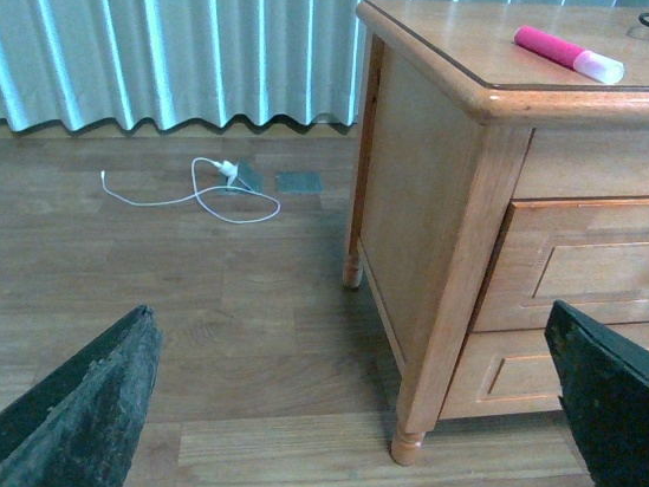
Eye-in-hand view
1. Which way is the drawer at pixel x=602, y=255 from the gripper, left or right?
right
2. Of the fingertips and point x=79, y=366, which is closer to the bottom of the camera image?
point x=79, y=366
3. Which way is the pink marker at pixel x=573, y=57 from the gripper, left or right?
right
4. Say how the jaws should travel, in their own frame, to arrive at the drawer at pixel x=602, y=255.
right 0.265 m, down 0.166 m and forward 0.277 m
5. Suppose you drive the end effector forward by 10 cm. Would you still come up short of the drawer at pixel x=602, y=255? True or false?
true
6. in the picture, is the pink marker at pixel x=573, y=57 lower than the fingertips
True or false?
false
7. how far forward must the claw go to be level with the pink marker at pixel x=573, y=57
~0.295 m
